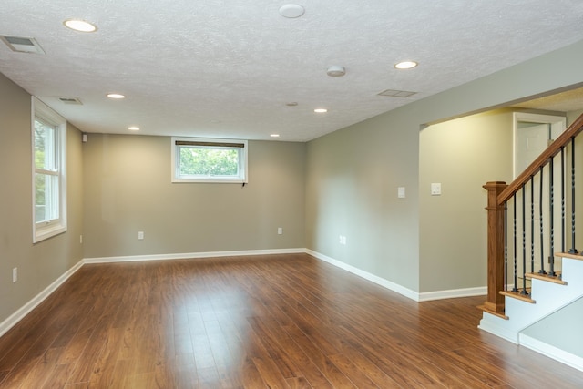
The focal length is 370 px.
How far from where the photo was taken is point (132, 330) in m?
3.21

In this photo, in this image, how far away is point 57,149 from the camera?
4.98 m

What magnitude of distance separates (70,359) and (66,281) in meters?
2.73

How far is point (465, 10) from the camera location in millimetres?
2078

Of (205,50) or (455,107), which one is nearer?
(205,50)

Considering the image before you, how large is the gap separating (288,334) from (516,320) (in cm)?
183

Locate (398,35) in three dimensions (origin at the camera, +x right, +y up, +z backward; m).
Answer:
(0.69, 1.02, -2.40)

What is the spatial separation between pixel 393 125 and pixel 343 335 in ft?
8.47

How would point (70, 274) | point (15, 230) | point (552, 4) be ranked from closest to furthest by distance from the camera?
point (552, 4) → point (15, 230) → point (70, 274)

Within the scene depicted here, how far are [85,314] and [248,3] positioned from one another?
10.7ft

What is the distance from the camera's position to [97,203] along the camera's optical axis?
6.28 meters

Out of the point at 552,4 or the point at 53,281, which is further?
the point at 53,281

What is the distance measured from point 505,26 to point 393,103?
192 centimetres

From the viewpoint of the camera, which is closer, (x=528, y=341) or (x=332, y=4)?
(x=332, y=4)

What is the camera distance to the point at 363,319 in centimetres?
352

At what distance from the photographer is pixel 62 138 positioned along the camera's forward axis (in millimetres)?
4980

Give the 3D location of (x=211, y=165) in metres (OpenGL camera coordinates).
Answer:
(-1.48, 0.54, -6.97)

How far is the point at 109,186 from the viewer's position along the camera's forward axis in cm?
634

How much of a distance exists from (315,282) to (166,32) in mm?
3546

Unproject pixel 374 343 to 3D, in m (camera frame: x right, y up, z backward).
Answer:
(0.66, -1.18, -2.96)

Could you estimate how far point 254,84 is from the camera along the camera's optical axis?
3.46 meters

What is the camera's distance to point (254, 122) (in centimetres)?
534

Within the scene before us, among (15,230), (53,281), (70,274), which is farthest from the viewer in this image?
(70,274)
